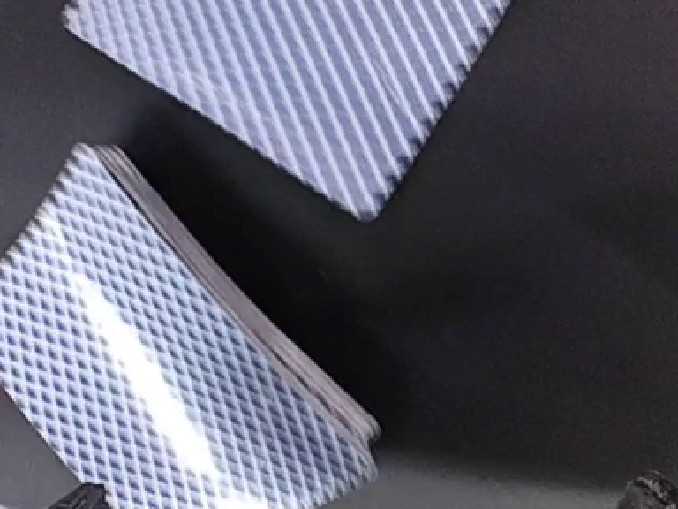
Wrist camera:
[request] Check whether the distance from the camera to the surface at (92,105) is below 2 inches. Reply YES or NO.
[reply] NO.
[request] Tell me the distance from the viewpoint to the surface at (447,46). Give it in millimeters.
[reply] 108
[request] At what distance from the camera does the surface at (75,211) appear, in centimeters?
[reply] 11.7
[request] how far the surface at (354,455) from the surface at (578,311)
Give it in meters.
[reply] 0.053
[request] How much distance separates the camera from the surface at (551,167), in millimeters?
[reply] 109
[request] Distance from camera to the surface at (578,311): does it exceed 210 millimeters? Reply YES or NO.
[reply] NO.
